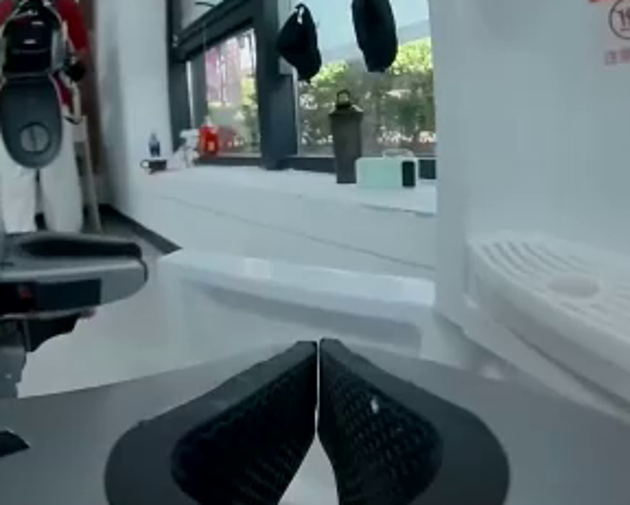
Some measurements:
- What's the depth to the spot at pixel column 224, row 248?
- 103.6 centimeters
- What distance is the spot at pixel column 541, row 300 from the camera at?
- 11.1 centimeters
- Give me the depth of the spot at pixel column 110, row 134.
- 186.8 centimeters
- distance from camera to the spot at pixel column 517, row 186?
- 15.0 centimeters
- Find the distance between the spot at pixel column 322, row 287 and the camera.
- 26.6 centimeters
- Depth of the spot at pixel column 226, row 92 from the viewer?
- 142.1 centimeters
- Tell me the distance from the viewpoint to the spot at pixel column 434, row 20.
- 15.0 centimeters
